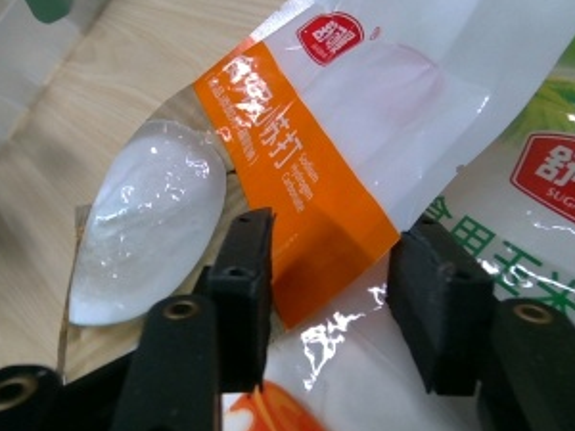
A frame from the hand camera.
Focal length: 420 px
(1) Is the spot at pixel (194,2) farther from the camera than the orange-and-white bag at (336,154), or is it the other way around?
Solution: the spot at pixel (194,2)
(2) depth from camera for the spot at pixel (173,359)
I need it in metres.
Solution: about 0.058 metres
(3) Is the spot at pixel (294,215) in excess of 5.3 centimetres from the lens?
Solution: yes
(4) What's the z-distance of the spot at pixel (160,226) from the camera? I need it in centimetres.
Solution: about 15.7 centimetres
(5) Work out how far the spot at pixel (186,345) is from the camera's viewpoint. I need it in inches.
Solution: about 2.4 inches
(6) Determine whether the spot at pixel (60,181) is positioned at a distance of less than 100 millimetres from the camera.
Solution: no
